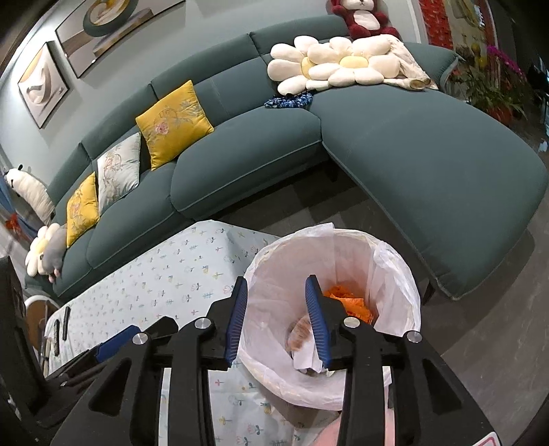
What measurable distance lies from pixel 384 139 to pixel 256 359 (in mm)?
622

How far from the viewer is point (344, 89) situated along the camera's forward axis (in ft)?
2.72

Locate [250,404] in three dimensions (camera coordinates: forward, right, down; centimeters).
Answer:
(21.5, -3.4, 23.3)

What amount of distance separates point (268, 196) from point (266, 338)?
36.13 inches

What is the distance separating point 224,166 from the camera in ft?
2.61

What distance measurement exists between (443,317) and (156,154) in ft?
4.96

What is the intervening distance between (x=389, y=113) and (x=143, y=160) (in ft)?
4.28

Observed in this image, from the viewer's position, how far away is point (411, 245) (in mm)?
420

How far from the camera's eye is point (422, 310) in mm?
556

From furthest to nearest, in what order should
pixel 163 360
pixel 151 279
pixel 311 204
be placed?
pixel 311 204 > pixel 151 279 > pixel 163 360

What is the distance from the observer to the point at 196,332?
72 millimetres

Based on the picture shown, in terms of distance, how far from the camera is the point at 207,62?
0.97 metres

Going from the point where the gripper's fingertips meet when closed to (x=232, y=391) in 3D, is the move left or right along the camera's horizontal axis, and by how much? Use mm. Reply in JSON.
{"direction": "left", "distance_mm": 63}

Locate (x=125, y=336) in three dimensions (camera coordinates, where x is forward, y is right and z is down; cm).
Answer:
(14.4, -14.1, 9.9)

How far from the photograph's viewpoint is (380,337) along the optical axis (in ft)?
0.23

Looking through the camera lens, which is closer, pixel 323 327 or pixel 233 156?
pixel 323 327

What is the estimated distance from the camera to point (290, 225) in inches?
39.21

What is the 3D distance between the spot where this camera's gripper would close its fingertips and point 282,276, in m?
0.24

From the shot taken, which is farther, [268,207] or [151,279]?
[268,207]

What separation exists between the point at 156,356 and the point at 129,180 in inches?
47.79

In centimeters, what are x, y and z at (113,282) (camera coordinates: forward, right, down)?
(48.7, -48.5, 15.4)

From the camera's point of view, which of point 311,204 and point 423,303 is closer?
point 423,303

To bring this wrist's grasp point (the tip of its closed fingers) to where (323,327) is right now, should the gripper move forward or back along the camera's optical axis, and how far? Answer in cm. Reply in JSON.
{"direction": "back", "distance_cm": 4.8}

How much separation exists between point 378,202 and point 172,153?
1.03 m

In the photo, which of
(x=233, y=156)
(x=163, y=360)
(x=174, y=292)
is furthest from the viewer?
(x=233, y=156)

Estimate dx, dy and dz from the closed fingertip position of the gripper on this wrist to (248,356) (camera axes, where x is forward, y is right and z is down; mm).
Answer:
(103, -35, 121)

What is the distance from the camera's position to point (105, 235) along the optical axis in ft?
2.80
